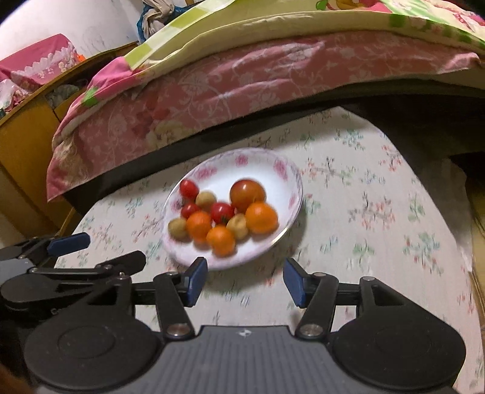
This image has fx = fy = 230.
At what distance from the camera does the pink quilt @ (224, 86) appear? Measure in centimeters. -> I'd estimate 30.2 cm.
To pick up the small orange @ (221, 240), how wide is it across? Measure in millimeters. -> Something like 27 mm.
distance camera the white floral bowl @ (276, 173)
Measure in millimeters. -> The white floral bowl @ (276, 173) sits about 286 mm away.
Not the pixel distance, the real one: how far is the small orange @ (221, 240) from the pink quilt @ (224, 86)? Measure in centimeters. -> Looks like 22.8 cm.
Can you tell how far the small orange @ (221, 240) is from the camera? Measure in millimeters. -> Estimated at 228 mm.
